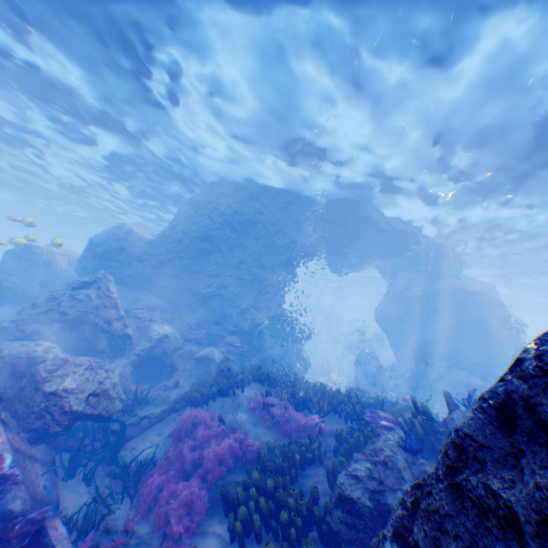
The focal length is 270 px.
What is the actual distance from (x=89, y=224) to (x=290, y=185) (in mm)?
33010

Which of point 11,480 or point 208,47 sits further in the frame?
point 208,47

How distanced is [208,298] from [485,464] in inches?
612

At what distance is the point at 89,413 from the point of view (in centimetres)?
657

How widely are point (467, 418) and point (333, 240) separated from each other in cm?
1762

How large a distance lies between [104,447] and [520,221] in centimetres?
2270

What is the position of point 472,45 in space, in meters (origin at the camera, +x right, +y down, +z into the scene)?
(5.47, -6.30, 7.57)

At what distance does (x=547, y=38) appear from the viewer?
7086mm

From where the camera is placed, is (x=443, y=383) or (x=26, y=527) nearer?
(x=26, y=527)

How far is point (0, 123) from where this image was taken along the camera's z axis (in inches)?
622

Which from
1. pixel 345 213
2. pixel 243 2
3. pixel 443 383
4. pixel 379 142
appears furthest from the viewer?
pixel 443 383

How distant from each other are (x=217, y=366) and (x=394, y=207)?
14273mm

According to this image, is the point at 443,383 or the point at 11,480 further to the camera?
the point at 443,383

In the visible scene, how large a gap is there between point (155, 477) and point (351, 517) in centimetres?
488

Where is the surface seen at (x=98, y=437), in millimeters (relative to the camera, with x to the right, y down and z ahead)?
(-5203, 4848, 8102)

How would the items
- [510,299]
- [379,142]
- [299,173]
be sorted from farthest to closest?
[510,299], [299,173], [379,142]

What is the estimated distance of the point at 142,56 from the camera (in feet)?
32.0

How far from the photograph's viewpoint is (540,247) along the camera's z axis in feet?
63.9

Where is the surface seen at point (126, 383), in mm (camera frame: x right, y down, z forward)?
(-5370, 3969, 9961)

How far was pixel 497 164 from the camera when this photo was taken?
12.0 m

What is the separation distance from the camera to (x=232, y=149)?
564 inches

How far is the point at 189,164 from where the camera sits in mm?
16656

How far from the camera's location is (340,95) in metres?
9.90
